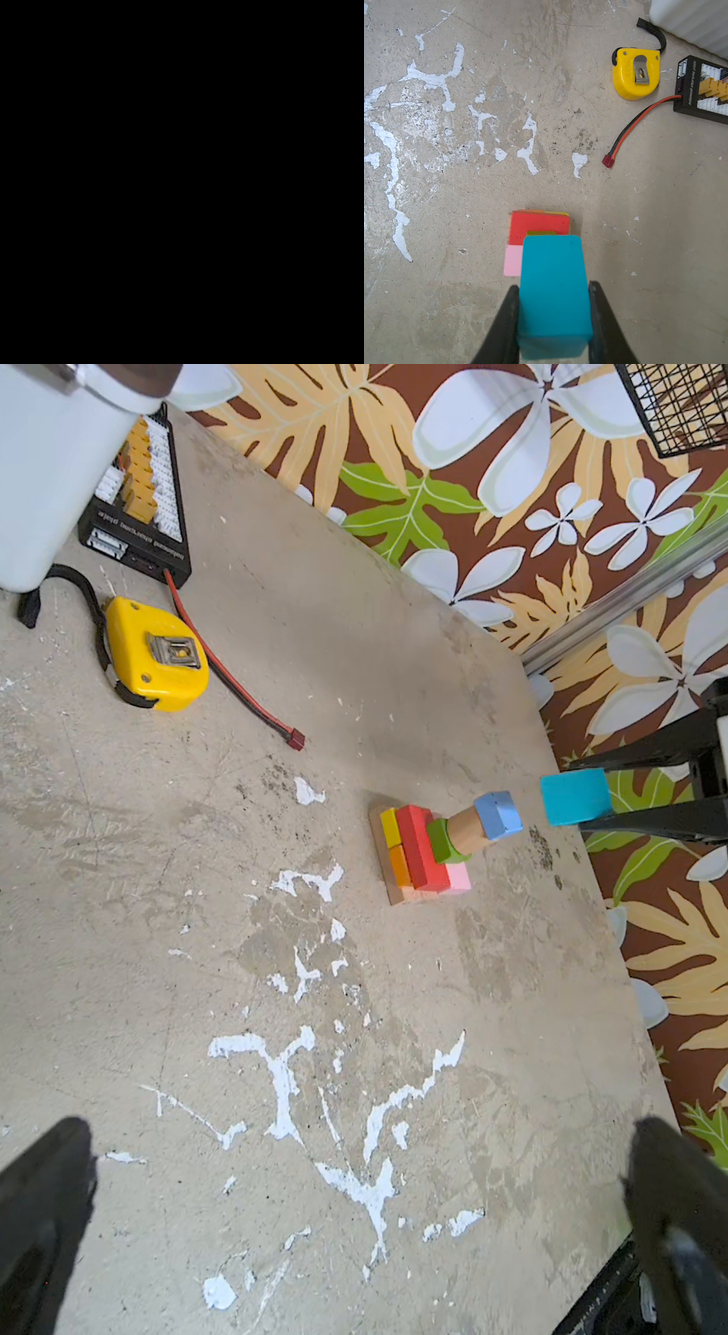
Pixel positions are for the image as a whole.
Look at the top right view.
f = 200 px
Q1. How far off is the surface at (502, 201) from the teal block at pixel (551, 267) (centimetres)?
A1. Approximately 16 centimetres

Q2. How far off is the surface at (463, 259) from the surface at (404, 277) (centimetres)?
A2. Approximately 6 centimetres

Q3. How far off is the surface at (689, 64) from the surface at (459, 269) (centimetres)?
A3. Approximately 38 centimetres

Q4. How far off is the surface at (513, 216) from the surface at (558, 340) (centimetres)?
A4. Approximately 13 centimetres

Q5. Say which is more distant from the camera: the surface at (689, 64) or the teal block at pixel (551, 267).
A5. The surface at (689, 64)

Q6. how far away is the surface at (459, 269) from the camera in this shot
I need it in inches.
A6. Approximately 9 inches

